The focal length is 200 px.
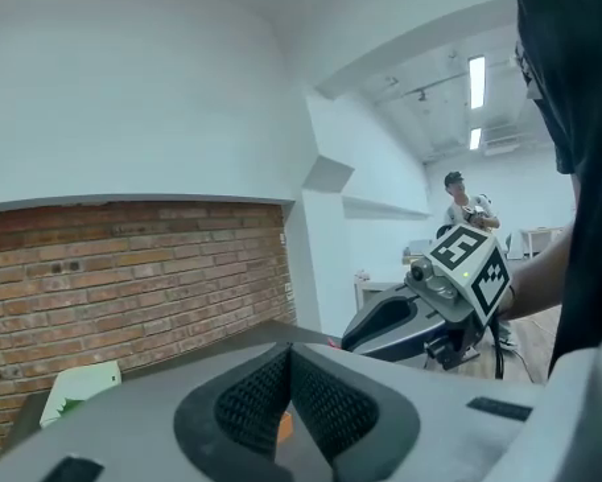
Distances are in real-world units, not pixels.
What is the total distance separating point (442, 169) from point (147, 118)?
6.21 m

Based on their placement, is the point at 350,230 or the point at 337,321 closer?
the point at 337,321

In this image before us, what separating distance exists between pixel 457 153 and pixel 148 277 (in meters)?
6.57

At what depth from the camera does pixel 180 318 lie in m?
0.76

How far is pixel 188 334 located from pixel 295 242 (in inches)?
30.47

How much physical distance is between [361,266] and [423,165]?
15.847 feet

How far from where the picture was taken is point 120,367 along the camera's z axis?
53.1cm

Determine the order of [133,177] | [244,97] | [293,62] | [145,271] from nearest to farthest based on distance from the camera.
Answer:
[133,177], [145,271], [244,97], [293,62]

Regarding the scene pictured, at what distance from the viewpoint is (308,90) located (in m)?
1.08

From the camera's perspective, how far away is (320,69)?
109.6 centimetres

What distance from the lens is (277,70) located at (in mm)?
1212

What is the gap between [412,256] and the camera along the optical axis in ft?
9.92

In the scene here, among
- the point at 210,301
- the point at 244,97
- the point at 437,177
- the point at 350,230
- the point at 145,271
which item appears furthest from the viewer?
the point at 437,177

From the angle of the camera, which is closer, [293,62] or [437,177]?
[293,62]

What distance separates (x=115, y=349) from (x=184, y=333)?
298mm

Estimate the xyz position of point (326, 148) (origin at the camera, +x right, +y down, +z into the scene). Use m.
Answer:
(0.152, -0.538, 1.104)

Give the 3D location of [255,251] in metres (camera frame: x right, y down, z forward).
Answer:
(-0.256, 0.059, 1.100)

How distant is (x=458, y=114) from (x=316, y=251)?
4329 mm

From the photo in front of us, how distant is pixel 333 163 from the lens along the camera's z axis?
1.15 meters

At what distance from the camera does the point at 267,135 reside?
106.9cm

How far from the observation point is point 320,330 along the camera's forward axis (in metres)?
1.14

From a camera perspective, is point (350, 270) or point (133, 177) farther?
point (350, 270)

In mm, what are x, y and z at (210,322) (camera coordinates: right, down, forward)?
(-428, 390, 852)
